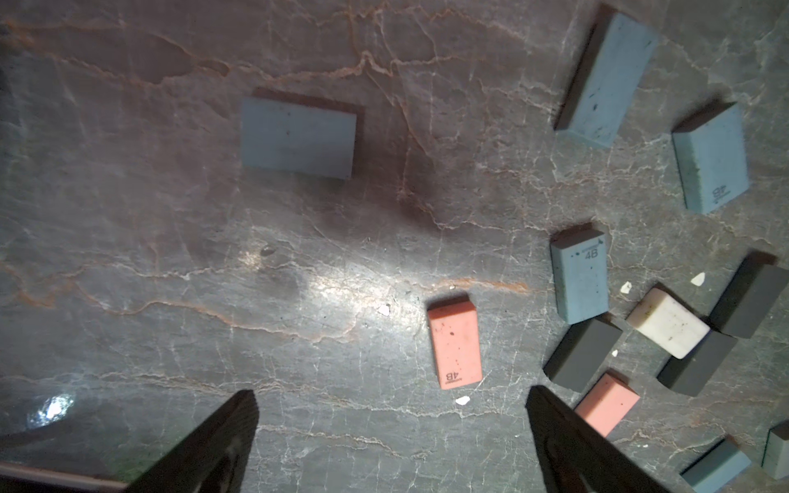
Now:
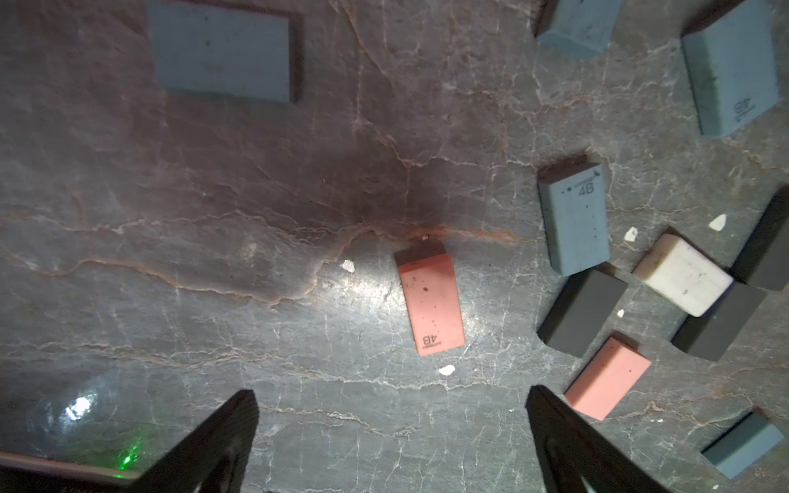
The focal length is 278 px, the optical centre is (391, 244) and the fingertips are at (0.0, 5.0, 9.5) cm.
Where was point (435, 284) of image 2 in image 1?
[460, 330]
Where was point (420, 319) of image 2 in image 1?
[445, 358]
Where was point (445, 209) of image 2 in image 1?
[471, 264]
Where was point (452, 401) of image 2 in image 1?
[465, 428]
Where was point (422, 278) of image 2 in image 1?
[449, 324]
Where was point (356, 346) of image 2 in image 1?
[385, 379]
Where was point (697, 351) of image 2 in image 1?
[679, 388]
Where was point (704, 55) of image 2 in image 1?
[689, 151]
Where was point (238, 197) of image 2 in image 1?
[295, 251]
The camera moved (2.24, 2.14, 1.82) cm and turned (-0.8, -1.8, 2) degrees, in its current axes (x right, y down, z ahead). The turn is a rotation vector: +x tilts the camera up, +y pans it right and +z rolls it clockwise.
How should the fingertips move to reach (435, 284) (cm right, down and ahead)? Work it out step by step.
Match in image 1: (460, 330)
Lens distortion: small, but non-square pixels can throw off triangulation
Estimated depth ≈ 12.8 cm
Right of the camera = (x - centre x) * depth / focal length = (435 - 391) * 12.8 / 278 = 2.0 cm
Down from the camera = (y - centre y) * depth / focal length = (284 - 244) * 12.8 / 278 = 1.8 cm
From the fingertips = (right, down, depth) - fingertips = (2.0, 1.8, 12.8) - (0.0, 5.0, 9.5) = (2.0, -3.2, 3.3) cm
Between the fingers? no
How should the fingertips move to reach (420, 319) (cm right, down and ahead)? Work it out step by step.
Match in image 1: (445, 358)
Lens distortion: small
With the camera's turn undone = (445, 358) rotated by (0.8, 1.8, -2) degrees = (458, 352)
Shift in x = 458 - 420 = 38 px
Pixels from centre = 458 - 391 = 67 px
Depth = (focal length * move right - pixels from centre * move ahead) / shift = (278 * 2.24 - 67 * 1.82) / 38 = (622.72 - 121.94) / 38 = 500.78 / 38 = 13.2 cm
Right of the camera ≈ 1.4 cm
Down from the camera ≈ 3.3 cm
From the fingertips = (right, down, depth) - fingertips = (1.4, 3.3, 13.2) - (0.0, 5.0, 9.5) = (1.4, -1.7, 3.7) cm
Between the fingers? no
